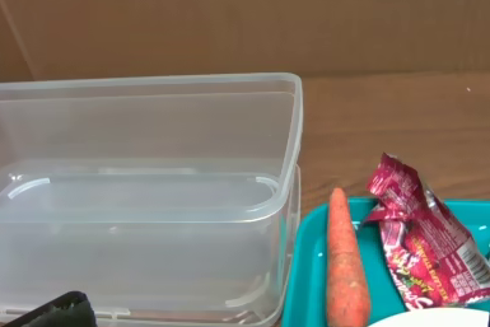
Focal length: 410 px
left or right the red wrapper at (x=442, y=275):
right
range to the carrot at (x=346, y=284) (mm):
262
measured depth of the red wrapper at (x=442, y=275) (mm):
276
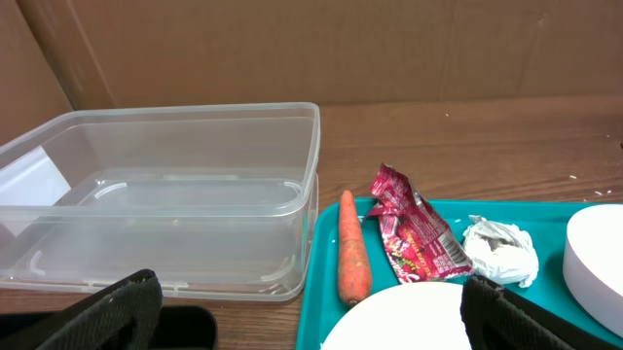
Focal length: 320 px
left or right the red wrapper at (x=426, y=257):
right
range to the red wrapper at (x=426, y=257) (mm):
276
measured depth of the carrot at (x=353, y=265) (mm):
261
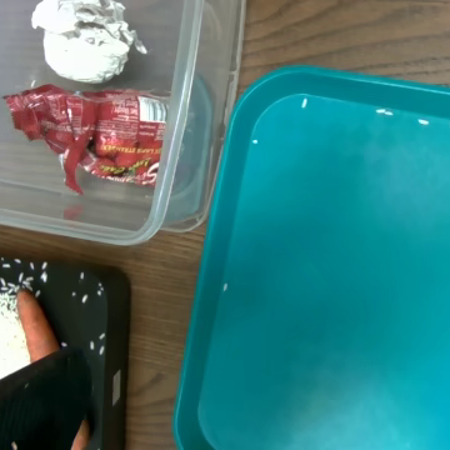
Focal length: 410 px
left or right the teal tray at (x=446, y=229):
right
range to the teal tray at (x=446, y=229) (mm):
270
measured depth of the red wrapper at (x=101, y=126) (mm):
289
